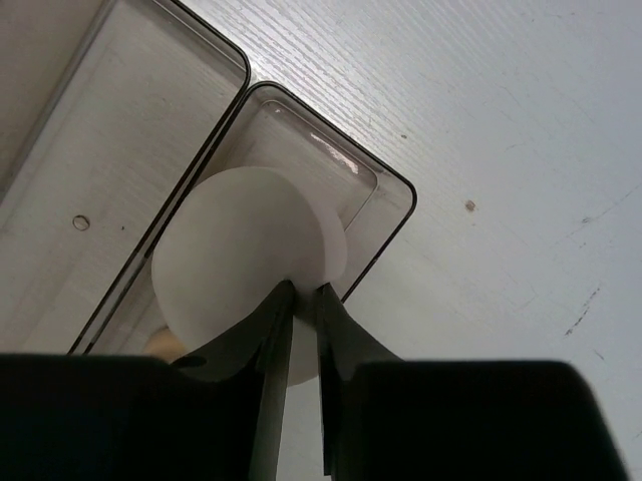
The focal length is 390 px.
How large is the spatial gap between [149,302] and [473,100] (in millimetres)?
207

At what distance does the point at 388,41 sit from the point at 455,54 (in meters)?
0.035

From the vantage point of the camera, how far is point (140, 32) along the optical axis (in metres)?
0.181

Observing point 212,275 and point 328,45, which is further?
point 328,45

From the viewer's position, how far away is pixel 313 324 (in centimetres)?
14.6

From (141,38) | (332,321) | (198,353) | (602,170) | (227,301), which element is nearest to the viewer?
(198,353)

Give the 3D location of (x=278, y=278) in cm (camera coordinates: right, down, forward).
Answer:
(-1.6, 1.2, 14.5)

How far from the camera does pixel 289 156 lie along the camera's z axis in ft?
0.668

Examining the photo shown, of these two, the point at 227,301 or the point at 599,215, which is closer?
the point at 227,301

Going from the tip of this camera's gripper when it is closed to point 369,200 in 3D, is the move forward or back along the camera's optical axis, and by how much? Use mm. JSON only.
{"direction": "forward", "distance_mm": 65}

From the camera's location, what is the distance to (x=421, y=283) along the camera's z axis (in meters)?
0.231

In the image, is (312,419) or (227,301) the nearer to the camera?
(227,301)

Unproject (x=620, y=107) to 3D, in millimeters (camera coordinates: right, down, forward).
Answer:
(164, -76, 213)

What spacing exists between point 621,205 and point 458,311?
0.372 ft

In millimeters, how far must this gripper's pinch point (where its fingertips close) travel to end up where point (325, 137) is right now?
90

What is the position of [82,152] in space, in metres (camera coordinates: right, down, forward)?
(-0.119, -0.047, 0.194)

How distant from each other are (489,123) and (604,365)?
0.607ft

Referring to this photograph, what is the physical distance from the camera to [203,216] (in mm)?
150

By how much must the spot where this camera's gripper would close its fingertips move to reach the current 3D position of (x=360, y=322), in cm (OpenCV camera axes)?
(3.0, 2.9, 8.5)

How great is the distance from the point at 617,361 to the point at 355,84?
0.250 m

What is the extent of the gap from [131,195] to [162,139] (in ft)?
0.110

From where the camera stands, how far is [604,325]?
252mm

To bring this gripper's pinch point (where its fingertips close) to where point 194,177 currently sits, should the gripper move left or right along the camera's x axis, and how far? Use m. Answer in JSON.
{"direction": "left", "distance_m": 0.058}

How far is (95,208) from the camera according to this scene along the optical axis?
0.202 meters

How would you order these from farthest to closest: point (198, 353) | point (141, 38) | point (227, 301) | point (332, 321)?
point (141, 38) → point (227, 301) → point (332, 321) → point (198, 353)

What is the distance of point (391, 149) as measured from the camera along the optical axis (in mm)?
208

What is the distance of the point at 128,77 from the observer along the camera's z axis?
0.611 feet
